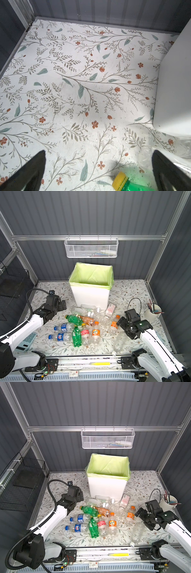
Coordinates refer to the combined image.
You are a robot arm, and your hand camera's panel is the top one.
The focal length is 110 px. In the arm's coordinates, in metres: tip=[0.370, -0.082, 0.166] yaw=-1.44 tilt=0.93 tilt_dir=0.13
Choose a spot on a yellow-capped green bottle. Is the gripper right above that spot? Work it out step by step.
Yellow-capped green bottle: at (120, 182)
Spot straight below the gripper: (97, 155)
Gap right in the picture ≈ 0.040 m
Gap up in the picture ≈ -0.040 m
Picture right, in the arm's axes = (cos(yaw), sin(yaw)) = (cos(-1.44), sin(-1.44)) = (0.130, -0.991)
Picture up, in the arm's axes = (-sin(yaw), cos(yaw)) = (0.991, 0.130)
Move = gap right × picture right + gap up × picture up = 0.040 × (0.130, -0.991) + (-0.040) × (0.991, 0.130) = (-0.034, -0.045) m
New position = tip + move = (0.370, -0.082) + (-0.034, -0.045) = (0.336, -0.127) m
Distance to move = √((-0.034)² + (-0.045)²) = 0.056 m
Lined up (within 0.02 m)? 0.056 ≥ 0.02, so no
